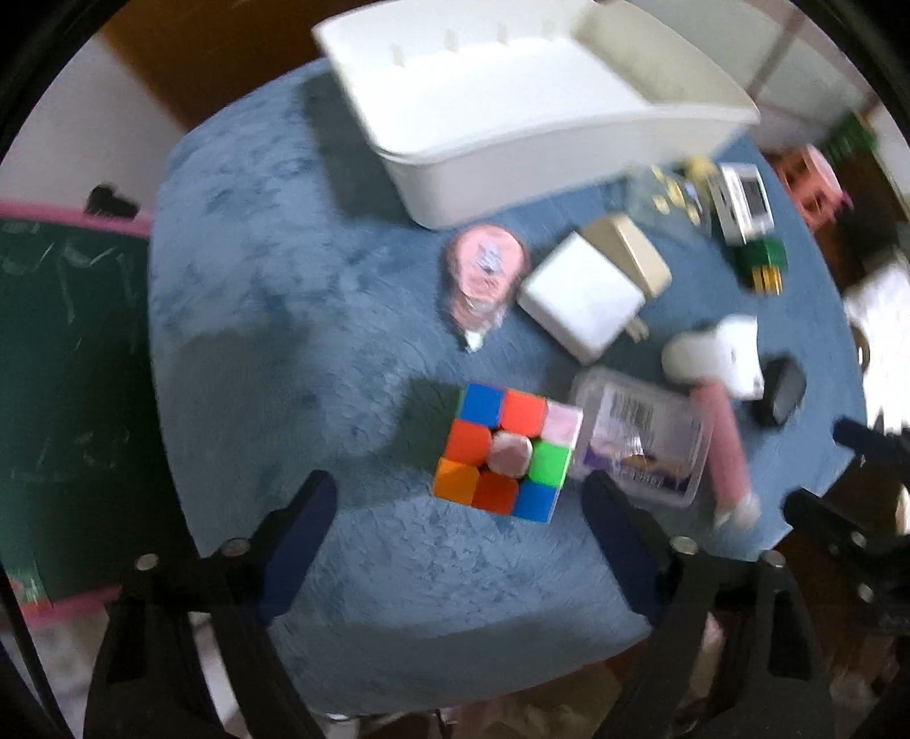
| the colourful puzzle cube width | 0.05m. |
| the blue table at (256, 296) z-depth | 0.22m. |
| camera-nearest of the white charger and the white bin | The white bin. |
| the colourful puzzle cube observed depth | 0.15m. |
